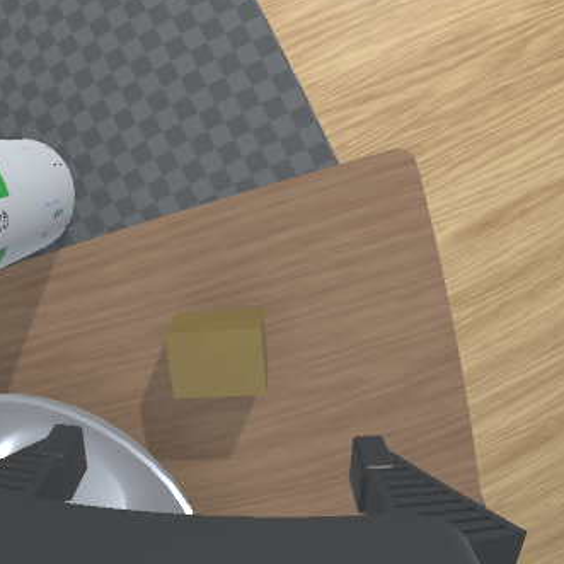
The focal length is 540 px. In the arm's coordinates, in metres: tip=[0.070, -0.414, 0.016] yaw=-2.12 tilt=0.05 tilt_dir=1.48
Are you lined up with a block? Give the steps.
Block: pixel (217, 353)
Spot straight below the gripper: (237, 351)
Gap right in the image: about -0.008 m
Gap up in the image: about -0.002 m
Image right, in the arm's axes = (cos(yaw), sin(yaw)) = (cos(-2.12), sin(-2.12)) = (-0.522, -0.853)
Image up, in the arm's axes = (-sin(yaw), cos(yaw)) = (0.853, -0.522)
Move = gap right * image right + gap up * image up = -0.008 * (-0.522, -0.853) + (-0.002) * (0.853, -0.522) = (0.002, 0.008) m
New position = tip + move = (0.070, -0.414) + (0.002, 0.008) = (0.072, -0.406) m
Distance to move = sqrt(0.002^2 + 0.008^2) = 0.008 m
Lined up (within 0.02 m)? 0.008 < 0.02, so yes
